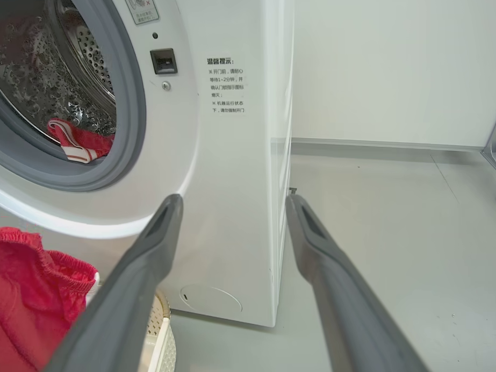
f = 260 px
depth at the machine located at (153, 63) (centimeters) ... 24
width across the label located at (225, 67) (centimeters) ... 3
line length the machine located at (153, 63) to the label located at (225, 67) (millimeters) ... 73
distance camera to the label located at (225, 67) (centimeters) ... 21
